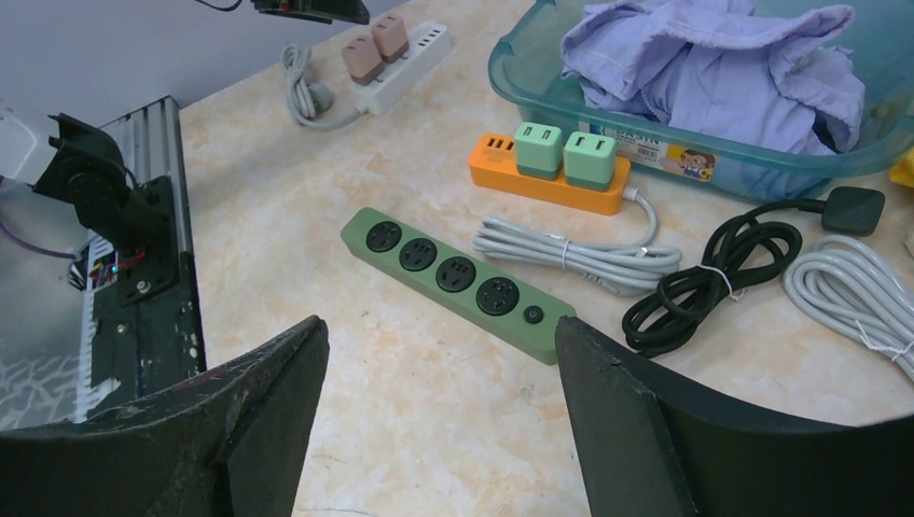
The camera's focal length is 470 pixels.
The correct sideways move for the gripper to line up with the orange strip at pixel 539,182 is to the right.
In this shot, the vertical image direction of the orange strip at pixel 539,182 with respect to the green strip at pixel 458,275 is up.
